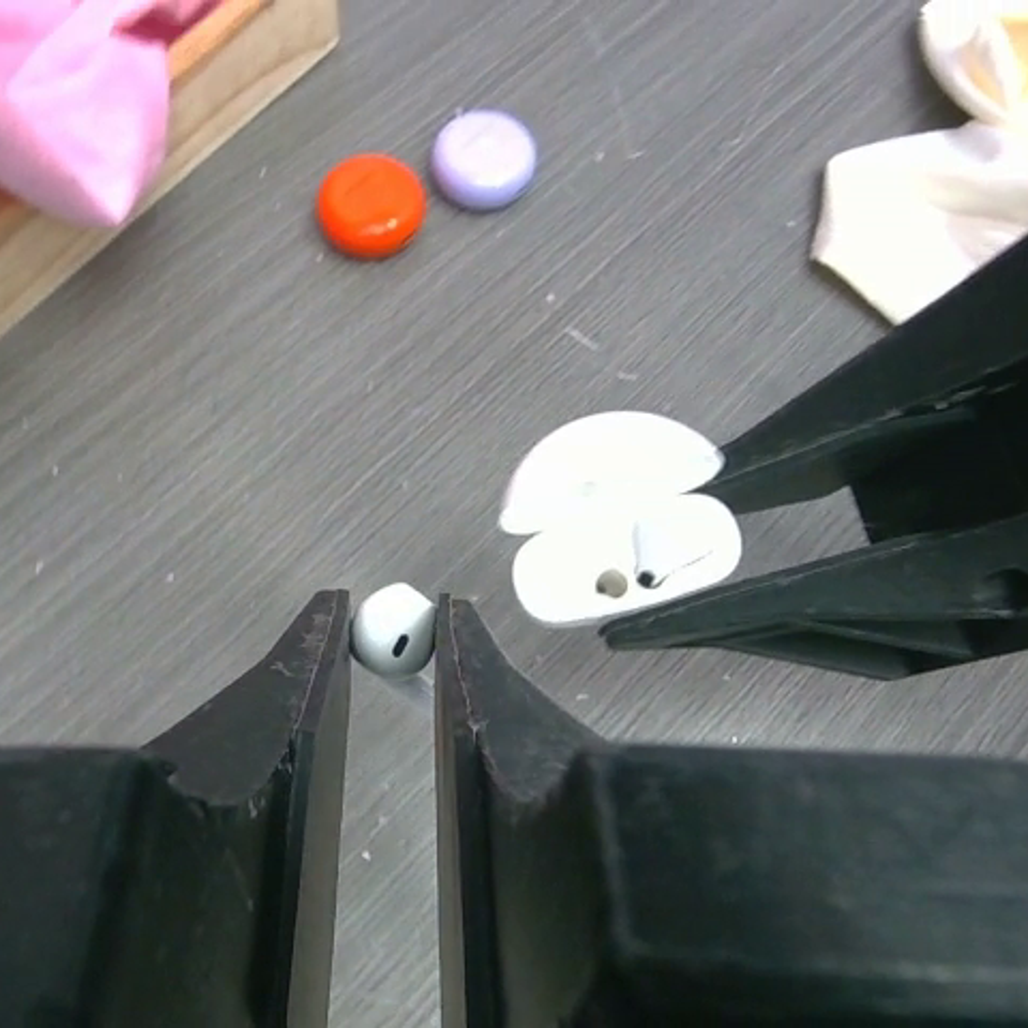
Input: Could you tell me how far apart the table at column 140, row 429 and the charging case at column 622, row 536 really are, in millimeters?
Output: ~245 mm.
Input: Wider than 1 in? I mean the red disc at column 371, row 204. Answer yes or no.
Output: Yes.
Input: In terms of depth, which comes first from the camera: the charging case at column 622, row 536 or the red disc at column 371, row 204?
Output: The charging case.
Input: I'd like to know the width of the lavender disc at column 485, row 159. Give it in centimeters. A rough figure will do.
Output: ~5 cm.
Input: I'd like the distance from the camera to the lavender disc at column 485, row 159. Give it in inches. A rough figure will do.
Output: ~15 in.
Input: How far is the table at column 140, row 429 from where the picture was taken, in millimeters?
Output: ~359 mm.
